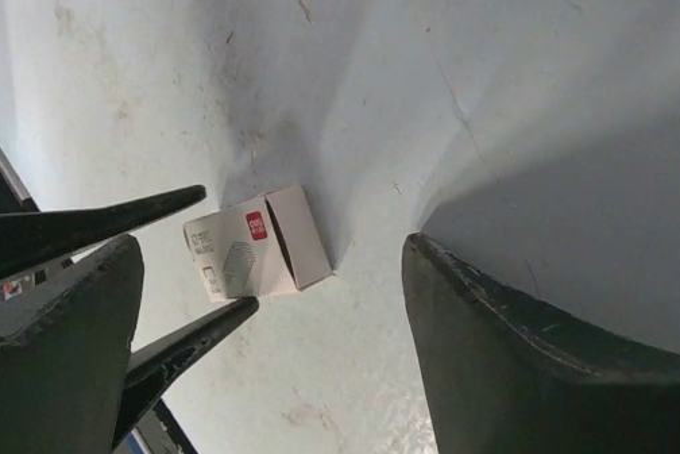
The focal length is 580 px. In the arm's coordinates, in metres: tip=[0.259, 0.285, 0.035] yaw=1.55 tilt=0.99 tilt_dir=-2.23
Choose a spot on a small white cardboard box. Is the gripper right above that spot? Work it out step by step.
Small white cardboard box: at (254, 241)
Spot straight below the gripper: (349, 213)
Error right in the image ≈ -0.024 m
Error up in the image ≈ -0.013 m
Image right, in the arm's axes = (cos(yaw), sin(yaw)) = (cos(1.55), sin(1.55)) = (0.021, 1.000)
Image up, in the arm's axes = (-sin(yaw), cos(yaw)) = (-1.000, 0.021)
Move = error right × image right + error up × image up = -0.024 × (0.021, 1.000) + (-0.013) × (-1.000, 0.021) = (0.012, -0.024) m
Goal = tip + move = (0.259, 0.285) + (0.012, -0.024) = (0.271, 0.261) m
Distance to move = √(0.012² + (-0.024)²) = 0.027 m
Lined up (within 0.02 m)? 0.027 ≥ 0.02, so no
